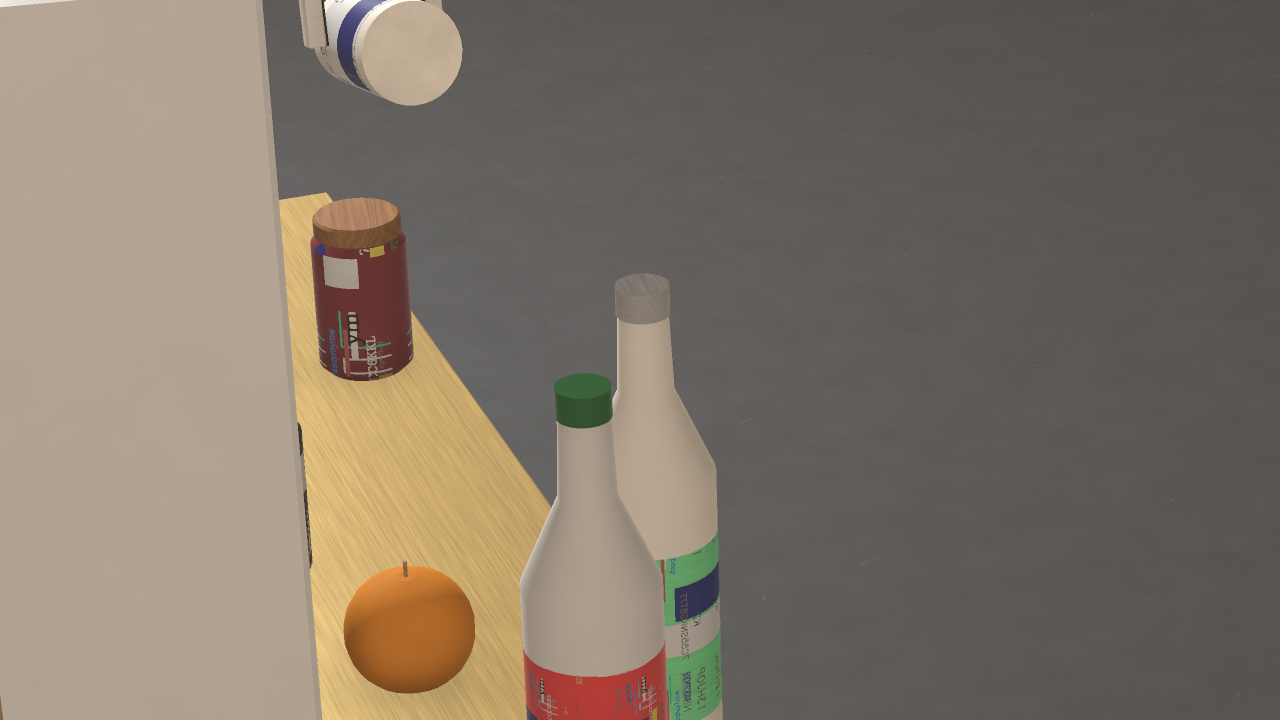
Estimate how far from the lens the jar at pixel (361, 289) is. 8.1 ft
Range to the bottle at pixel (591, 582)? 6.0 ft
If I drew a straight line from the jar at pixel (361, 289) to the bottle at pixel (591, 582), how long would it be? 2.3 ft
